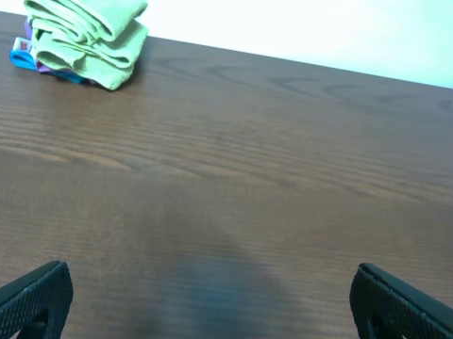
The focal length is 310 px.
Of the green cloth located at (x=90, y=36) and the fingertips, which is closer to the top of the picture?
The green cloth located at (x=90, y=36) is closer to the top edge than the fingertips.

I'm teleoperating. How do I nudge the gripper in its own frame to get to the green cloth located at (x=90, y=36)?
Go 14.3 centimeters left, 5.5 centimeters up and 32.9 centimeters forward.

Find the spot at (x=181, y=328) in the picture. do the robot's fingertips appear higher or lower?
In the picture, the robot's fingertips appear higher than the spot at (x=181, y=328).

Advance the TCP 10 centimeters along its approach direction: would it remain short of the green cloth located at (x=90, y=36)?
yes

